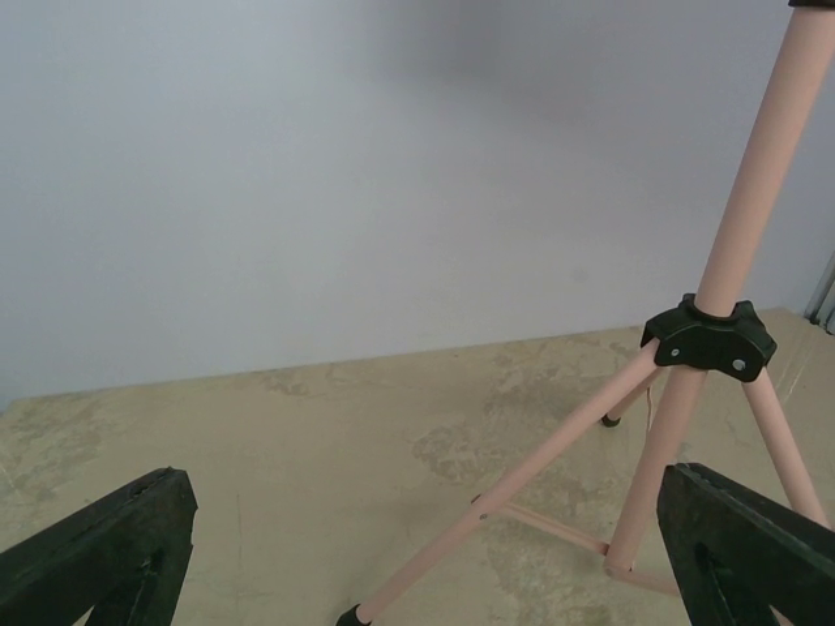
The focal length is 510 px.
(1) To measure how far the joint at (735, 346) is from the gripper, holding the tape's zero end at the joint, which way would the tape run as seen from the camera, left or right?
Solution: Left
(2) To move the joint toward the frame edge it is already nearest, should the wrist yaw right or left?
Solution: Left
